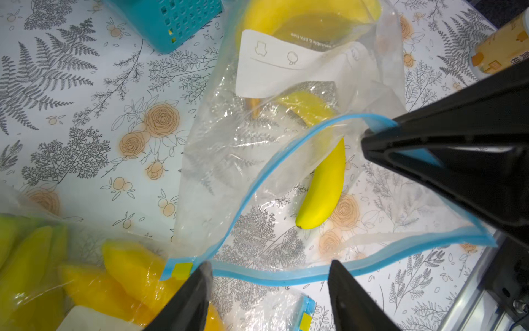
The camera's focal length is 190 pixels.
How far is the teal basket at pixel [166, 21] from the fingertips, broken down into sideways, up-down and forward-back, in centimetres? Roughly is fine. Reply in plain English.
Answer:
I can touch the teal basket at pixel [166, 21] with my fingertips by moving 11 cm to the left, 13 cm up and 18 cm forward.
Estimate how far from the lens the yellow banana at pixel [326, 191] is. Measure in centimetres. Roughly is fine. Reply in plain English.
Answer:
The yellow banana at pixel [326, 191] is at a depth of 20 cm.
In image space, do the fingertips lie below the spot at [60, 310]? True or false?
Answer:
False.
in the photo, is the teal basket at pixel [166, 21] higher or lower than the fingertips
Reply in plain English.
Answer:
In the photo, the teal basket at pixel [166, 21] appears higher than the fingertips.
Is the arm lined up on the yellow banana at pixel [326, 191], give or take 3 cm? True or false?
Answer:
false
